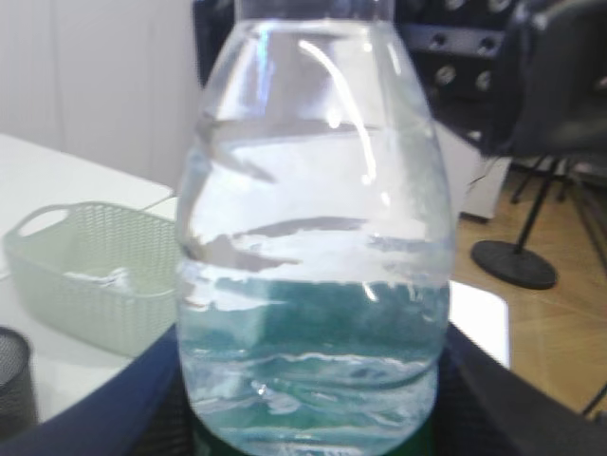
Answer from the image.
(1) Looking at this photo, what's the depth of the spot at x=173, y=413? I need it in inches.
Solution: 3.4in
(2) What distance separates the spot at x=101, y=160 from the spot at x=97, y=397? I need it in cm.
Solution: 153.3cm
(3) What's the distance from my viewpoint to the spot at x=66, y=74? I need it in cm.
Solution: 125.2cm
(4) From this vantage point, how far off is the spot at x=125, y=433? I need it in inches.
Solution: 2.6in
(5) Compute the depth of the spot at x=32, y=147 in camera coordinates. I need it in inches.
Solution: 38.0in
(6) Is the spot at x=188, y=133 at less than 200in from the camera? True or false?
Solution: true
